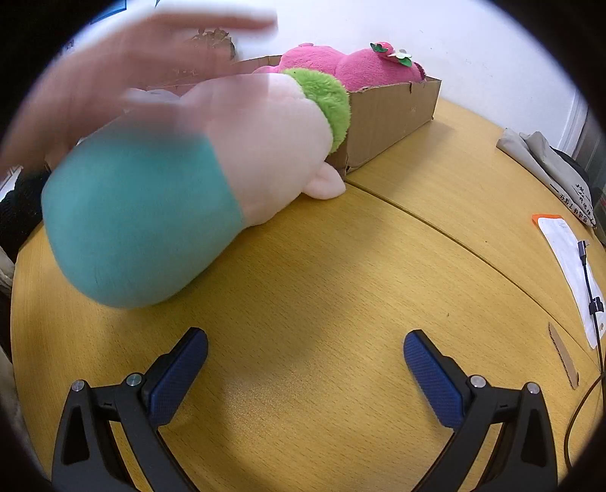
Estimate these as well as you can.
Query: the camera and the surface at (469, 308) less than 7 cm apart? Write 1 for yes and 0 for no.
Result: 0
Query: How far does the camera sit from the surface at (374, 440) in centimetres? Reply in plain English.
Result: The distance between the lens and the surface at (374, 440) is 8.2 cm.
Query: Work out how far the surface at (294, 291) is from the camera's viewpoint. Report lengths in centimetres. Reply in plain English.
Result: The surface at (294, 291) is at a depth of 13.2 cm.
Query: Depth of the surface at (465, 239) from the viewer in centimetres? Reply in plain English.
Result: The camera is separated from the surface at (465, 239) by 15.6 cm.
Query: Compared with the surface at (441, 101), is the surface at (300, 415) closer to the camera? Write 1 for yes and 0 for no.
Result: 1
